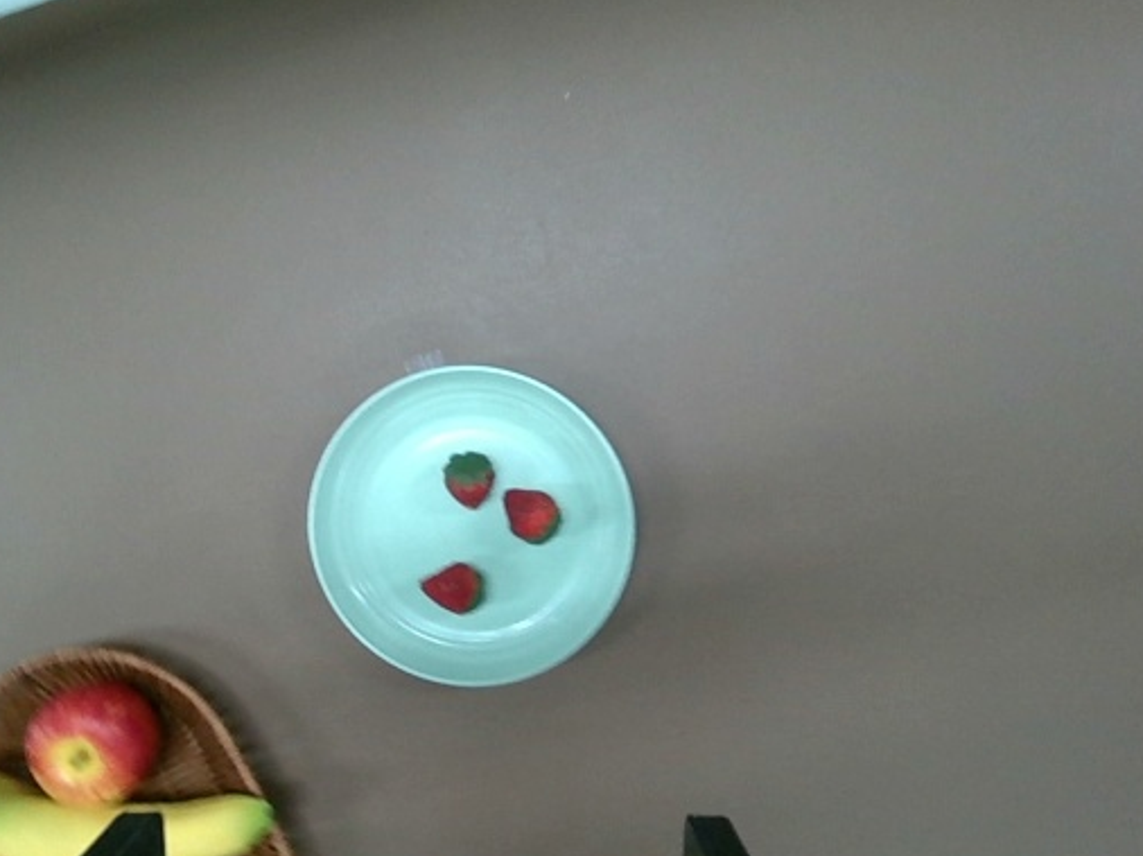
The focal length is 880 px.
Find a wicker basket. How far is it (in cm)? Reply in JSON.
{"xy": [202, 762], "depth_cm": 57.4}
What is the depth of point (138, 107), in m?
0.530
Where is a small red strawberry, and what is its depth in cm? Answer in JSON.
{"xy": [534, 516], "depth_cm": 52.3}
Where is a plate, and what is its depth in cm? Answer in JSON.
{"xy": [382, 520], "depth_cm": 54.9}
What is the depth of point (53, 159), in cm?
53.8
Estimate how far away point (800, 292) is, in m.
0.517
